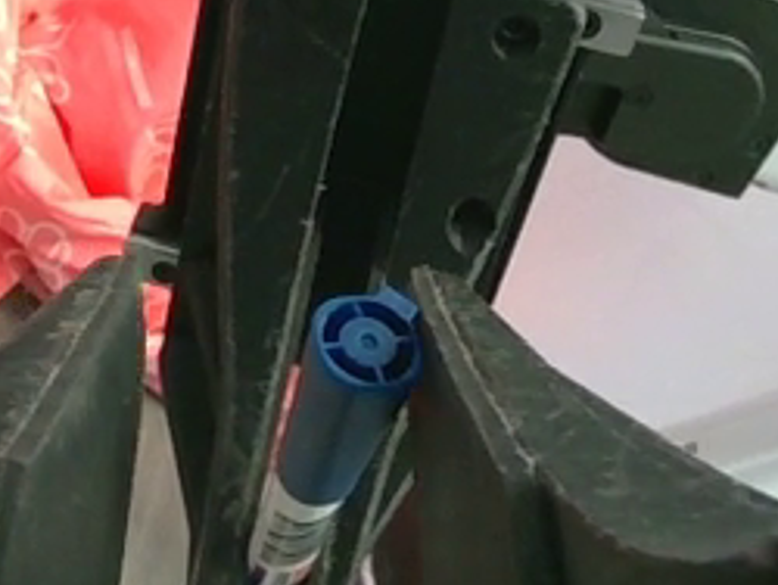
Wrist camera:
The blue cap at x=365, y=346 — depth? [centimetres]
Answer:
13.6 centimetres.
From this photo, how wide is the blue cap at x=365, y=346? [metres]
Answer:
0.011 metres.
